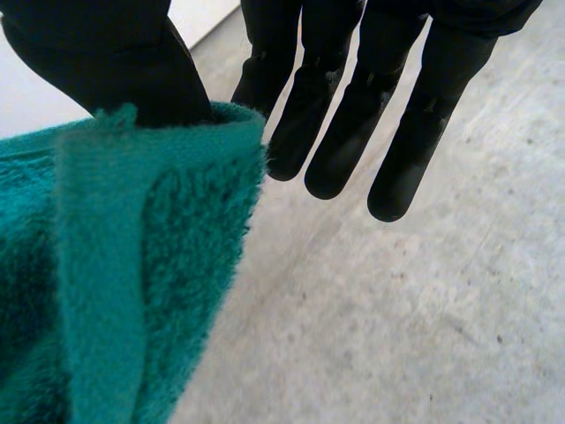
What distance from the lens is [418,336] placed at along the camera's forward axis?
56.6 centimetres

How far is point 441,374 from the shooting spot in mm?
537

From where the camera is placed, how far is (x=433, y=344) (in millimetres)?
556

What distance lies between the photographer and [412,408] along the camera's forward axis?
52.6cm

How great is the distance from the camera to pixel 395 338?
572 millimetres

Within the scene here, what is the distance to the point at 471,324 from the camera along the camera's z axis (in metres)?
0.56
